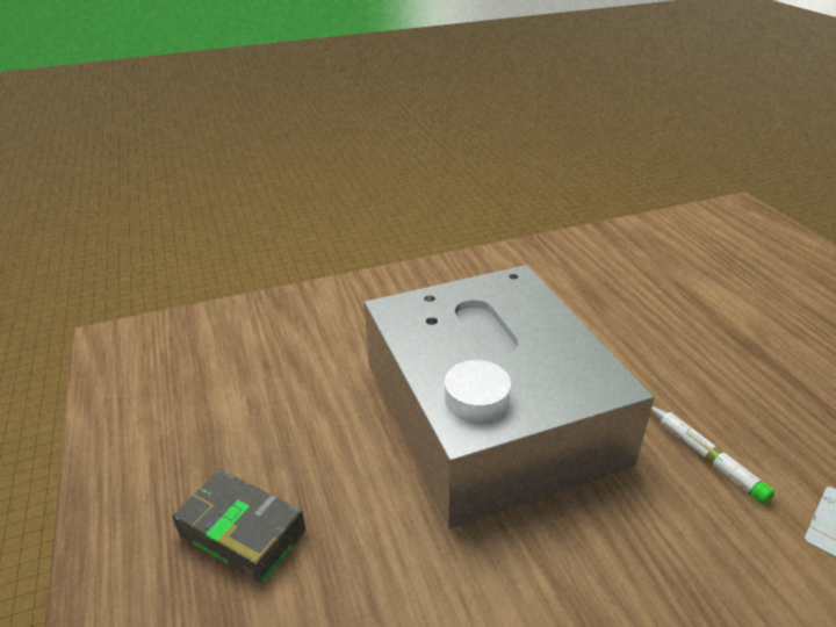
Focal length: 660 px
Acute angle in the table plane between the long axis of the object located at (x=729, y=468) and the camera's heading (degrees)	32
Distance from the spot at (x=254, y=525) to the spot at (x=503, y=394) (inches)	6.7
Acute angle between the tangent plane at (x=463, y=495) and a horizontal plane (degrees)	90
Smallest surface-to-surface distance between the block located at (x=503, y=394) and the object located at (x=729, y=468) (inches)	1.5
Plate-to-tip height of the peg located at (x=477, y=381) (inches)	0.6
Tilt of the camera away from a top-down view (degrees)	53
